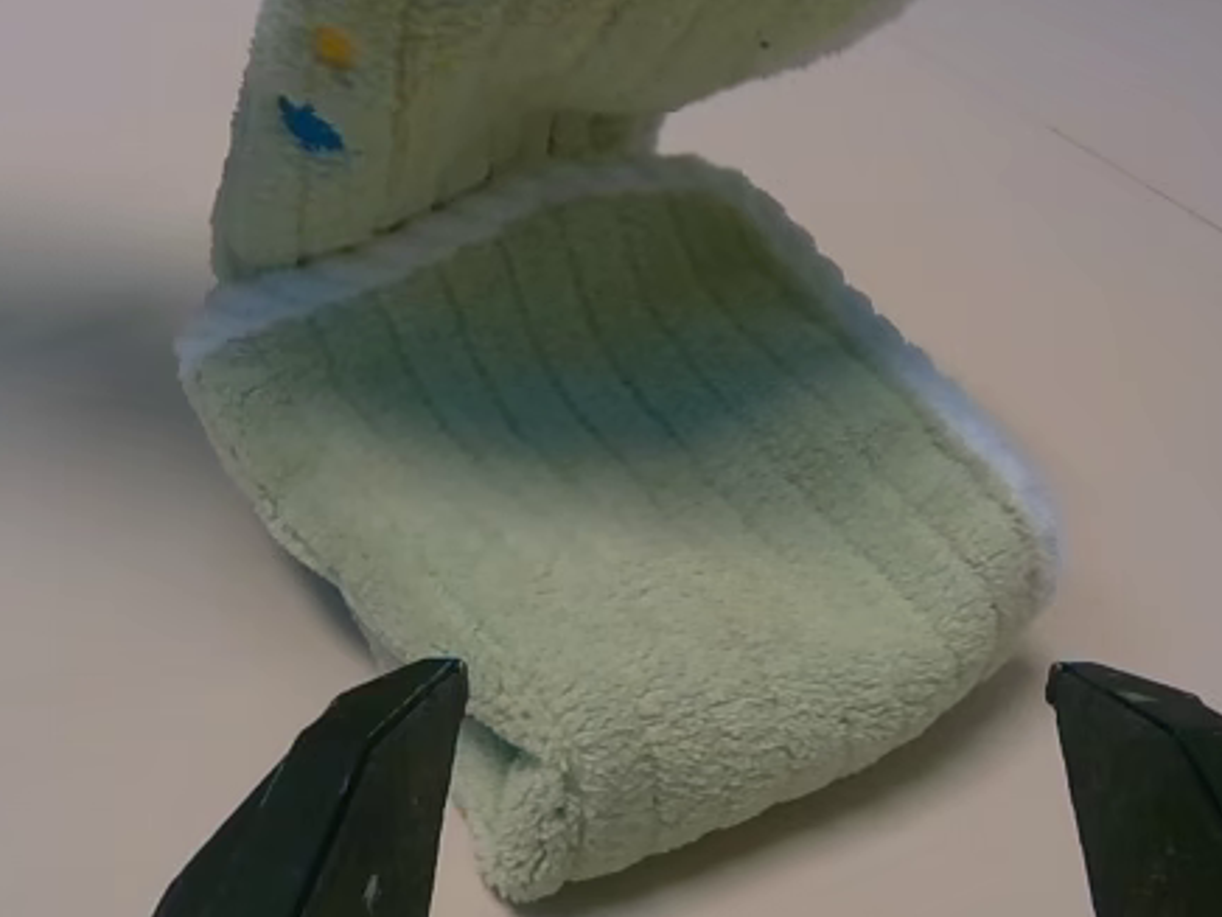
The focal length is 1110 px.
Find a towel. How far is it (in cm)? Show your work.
Pixel: (601, 450)
Endpoints: (216, 446), (900, 339)
Apparent size = √((900 − 216)² + (446 − 339)²) = 692 px
True size ≈ 13.6 cm
Distance = focal length × true size ÷ apparent size = 1110 × 13.6 ÷ 692 = 21.8 cm
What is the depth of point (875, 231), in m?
0.378
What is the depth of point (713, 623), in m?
0.186
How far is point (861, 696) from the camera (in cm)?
18.5
